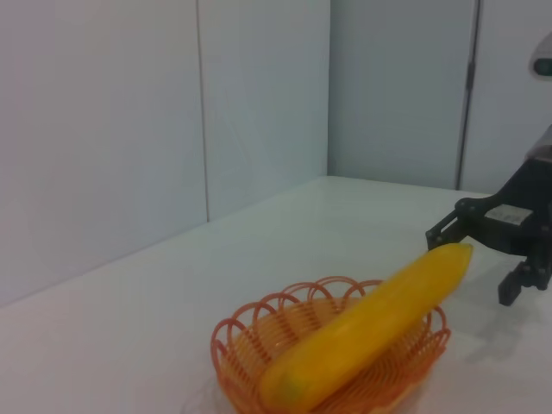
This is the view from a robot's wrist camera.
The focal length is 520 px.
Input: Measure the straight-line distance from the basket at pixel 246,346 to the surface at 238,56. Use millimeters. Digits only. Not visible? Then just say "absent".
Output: 479
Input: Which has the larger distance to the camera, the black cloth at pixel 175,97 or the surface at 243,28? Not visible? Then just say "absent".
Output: absent
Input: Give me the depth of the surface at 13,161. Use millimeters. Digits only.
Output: 469
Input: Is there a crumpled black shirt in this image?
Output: Nope.
